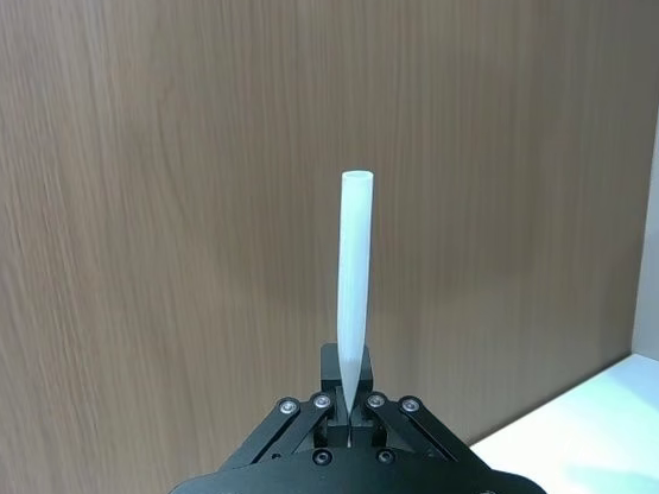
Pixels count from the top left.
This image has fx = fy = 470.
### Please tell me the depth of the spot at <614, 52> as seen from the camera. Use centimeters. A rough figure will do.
54 cm.

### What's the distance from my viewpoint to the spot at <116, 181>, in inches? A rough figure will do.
11 in.

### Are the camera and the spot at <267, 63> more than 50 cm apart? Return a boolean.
False

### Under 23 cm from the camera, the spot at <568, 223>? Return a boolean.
False

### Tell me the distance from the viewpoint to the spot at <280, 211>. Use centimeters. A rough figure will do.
35 cm.

